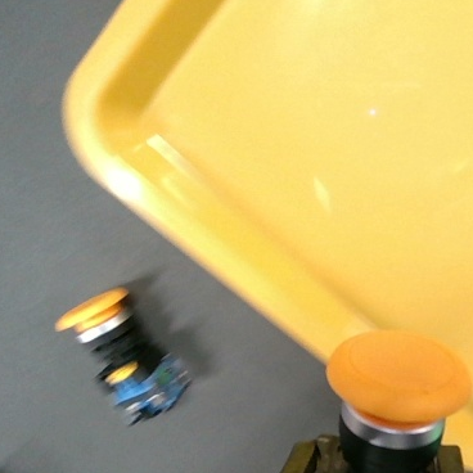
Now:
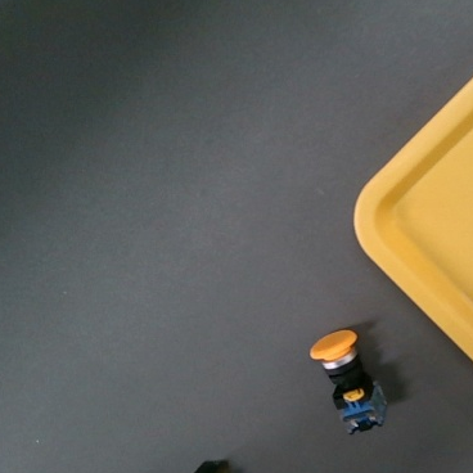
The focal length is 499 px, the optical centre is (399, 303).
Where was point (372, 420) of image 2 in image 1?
[157, 406]
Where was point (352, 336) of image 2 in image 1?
[115, 296]
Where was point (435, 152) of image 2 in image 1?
[173, 20]
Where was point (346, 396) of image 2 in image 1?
[114, 374]
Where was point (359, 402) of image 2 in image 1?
[134, 381]
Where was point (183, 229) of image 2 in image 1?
out of view
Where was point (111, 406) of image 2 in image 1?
out of view
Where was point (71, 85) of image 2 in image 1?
out of view
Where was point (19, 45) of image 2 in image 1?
out of view
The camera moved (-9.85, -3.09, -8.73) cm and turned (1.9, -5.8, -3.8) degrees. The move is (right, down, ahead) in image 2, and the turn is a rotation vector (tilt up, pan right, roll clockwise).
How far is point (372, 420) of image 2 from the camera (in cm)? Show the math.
Match in image 1: (157, 406)
Lens distortion: small
With the camera's turn undone = (157, 406) rotated by (-1.9, 5.8, 3.8) degrees = (209, 404)
Parallax in x = 209 - 372 = -163 px
Pixels from centre = 209 - 399 = -190 px
Depth = (focal length × move right - pixels from centre × move ahead) / parallax = (499 × (-9.85) - (-190) × (-8.73)) / (-163) = (-4915.15 - 1658.7) / (-163) = -6573.85 / (-163) = 40.3 cm
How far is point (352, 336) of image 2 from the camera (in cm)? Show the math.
Match in image 1: (115, 296)
Lens distortion: small
With the camera's turn undone = (115, 296) rotated by (-1.9, 5.8, 3.8) degrees = (179, 296)
Parallax in x = 179 - 352 = -173 px
Pixels from centre = 179 - 399 = -220 px
Depth = (focal length × move right - pixels from centre × move ahead) / parallax = (499 × (-9.85) - (-220) × (-8.73)) / (-173) = (-4915.15 - 1920.6) / (-173) = -6835.75 / (-173) = 39.5 cm
